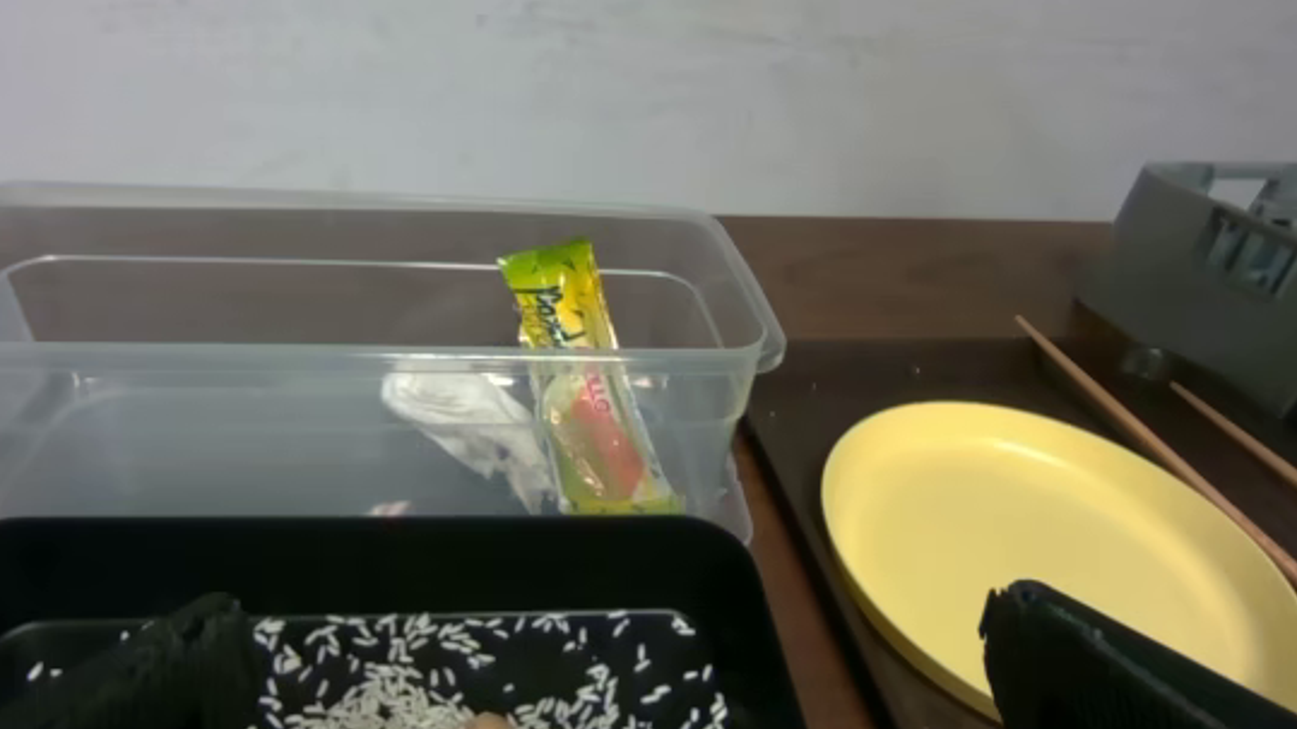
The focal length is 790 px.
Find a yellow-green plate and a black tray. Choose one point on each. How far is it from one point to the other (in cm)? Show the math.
Yellow-green plate: pixel (980, 496), depth ≈ 36.4 cm
Black tray: pixel (27, 588), depth ≈ 25.8 cm
Offset in the image plane ≈ 36.7 cm
Depth offset = 36.4 − 25.8 = 10.6 cm
Straight-line distance = √(offset in the image plane² + depth offset²) = √(36.7² + 10.6²) = 38.2 cm
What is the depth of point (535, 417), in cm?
27.0
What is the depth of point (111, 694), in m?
0.073
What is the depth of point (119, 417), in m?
0.249
